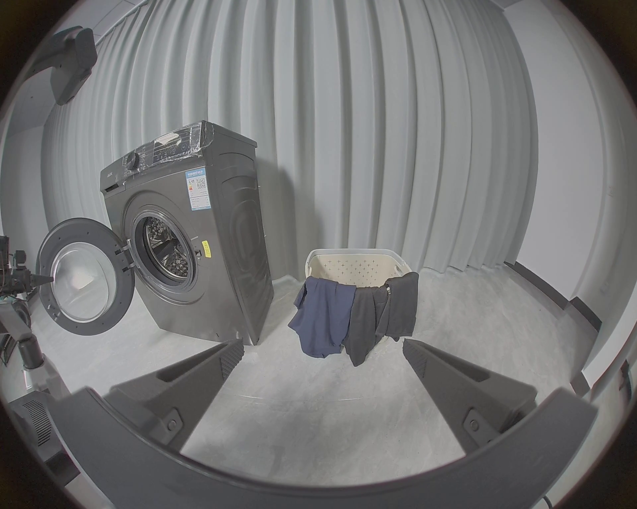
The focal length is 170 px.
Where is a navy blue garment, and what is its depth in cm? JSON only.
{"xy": [321, 314], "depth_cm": 54.9}
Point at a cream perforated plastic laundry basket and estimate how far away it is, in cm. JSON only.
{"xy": [358, 265], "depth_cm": 78.4}
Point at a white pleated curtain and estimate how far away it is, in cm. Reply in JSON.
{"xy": [372, 133], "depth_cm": 75.4}
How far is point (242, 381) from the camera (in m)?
0.534
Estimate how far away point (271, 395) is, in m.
0.497
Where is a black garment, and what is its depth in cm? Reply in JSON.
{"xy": [385, 312], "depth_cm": 54.5}
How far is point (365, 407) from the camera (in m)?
0.451
